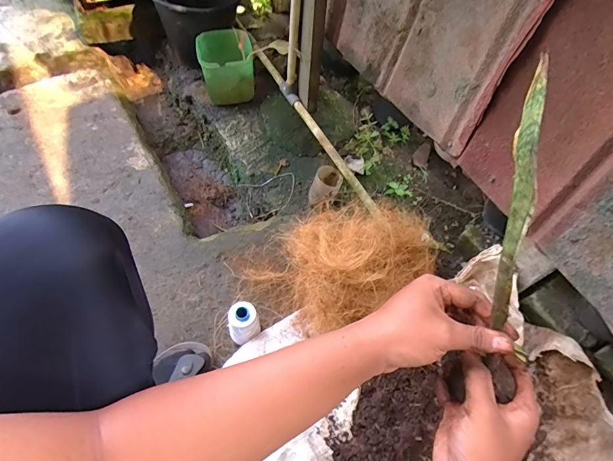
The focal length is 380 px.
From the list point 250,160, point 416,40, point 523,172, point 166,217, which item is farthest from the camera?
point 250,160

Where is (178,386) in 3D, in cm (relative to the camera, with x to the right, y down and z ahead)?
(-10.9, 13.3, 32.7)

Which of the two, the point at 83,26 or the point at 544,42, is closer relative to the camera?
the point at 544,42

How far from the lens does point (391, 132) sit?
104.1 centimetres

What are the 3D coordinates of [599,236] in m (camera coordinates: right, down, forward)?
(0.414, 0.009, 0.539)

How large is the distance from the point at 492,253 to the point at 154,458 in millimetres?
703

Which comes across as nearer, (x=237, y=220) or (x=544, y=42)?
(x=544, y=42)

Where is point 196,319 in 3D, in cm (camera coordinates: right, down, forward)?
(-22.0, 17.9, 76.7)

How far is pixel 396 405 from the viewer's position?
2.224 feet

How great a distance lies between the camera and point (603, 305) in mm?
560

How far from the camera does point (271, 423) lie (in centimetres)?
32.1

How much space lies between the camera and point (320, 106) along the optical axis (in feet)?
3.429

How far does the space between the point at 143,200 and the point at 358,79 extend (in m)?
0.697

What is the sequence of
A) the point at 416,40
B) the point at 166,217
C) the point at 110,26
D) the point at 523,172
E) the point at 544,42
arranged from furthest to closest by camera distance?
1. the point at 110,26
2. the point at 166,217
3. the point at 416,40
4. the point at 544,42
5. the point at 523,172

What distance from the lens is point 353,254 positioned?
2.148ft

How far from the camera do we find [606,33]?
1.507ft

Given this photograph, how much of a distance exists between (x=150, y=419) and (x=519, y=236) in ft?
1.088

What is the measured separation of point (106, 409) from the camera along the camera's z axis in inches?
12.36

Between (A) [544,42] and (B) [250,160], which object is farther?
(B) [250,160]

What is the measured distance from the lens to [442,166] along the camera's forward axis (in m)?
1.035

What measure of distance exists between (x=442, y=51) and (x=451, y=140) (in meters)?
0.155

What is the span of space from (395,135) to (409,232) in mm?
416

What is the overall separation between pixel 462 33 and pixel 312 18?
36.1 cm
